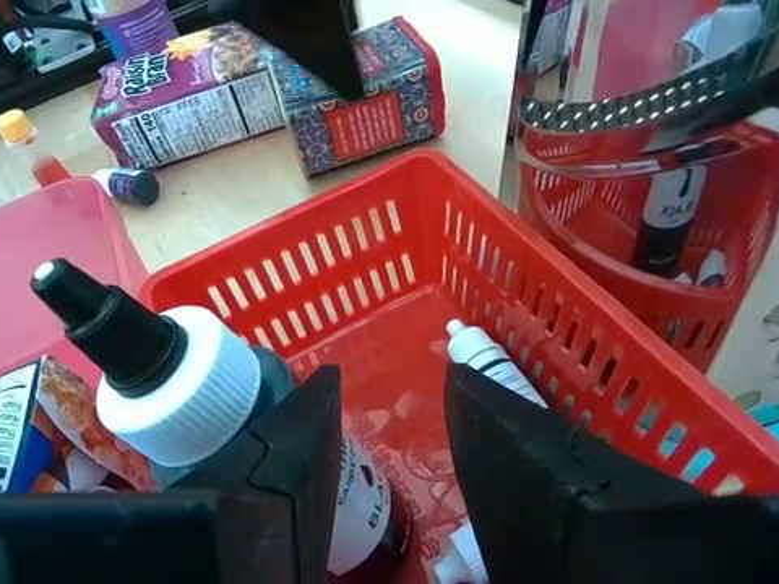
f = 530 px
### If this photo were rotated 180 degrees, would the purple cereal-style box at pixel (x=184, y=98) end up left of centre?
no

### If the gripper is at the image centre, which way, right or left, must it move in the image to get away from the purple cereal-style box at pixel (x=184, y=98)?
right

